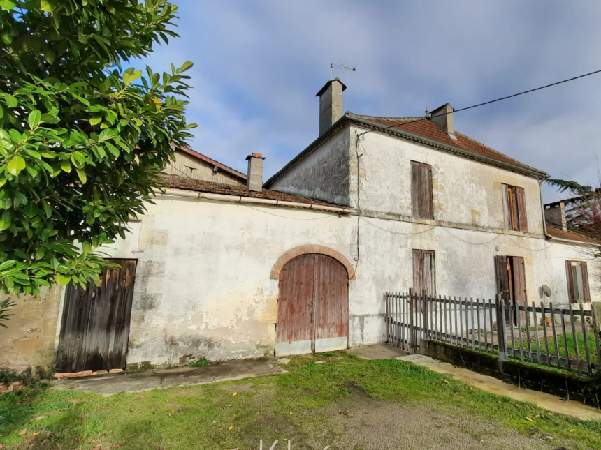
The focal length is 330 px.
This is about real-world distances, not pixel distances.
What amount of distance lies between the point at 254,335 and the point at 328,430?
13.9 ft

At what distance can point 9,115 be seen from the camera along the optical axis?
2.12 meters

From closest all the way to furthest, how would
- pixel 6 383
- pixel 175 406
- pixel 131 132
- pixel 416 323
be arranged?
pixel 131 132
pixel 175 406
pixel 6 383
pixel 416 323

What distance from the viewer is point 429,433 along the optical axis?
3829 millimetres

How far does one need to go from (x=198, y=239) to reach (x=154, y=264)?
1017 millimetres

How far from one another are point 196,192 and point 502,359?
7.11 meters

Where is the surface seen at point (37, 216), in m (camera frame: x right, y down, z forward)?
(-1.70, -0.06, 2.41)

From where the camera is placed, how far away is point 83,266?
8.43 feet

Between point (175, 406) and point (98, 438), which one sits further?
point (175, 406)

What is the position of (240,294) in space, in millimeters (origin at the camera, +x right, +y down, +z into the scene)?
(-1342, 1623, 8055)

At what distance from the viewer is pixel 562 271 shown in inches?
529

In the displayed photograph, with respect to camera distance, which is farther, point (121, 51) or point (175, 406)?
point (175, 406)

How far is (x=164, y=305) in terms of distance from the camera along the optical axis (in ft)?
24.7

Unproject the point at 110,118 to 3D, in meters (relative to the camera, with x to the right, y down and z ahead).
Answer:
(-1.25, -0.72, 2.39)

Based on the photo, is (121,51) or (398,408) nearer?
(121,51)

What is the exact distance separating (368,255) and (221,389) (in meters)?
5.32

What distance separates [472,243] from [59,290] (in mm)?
11656

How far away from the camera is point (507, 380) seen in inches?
217

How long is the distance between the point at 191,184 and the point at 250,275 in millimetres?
2800

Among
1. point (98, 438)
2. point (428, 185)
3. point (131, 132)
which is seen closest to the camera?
point (131, 132)

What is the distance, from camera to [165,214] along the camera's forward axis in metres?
7.73

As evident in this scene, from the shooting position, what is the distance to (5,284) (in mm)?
2219

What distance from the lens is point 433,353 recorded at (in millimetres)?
7395
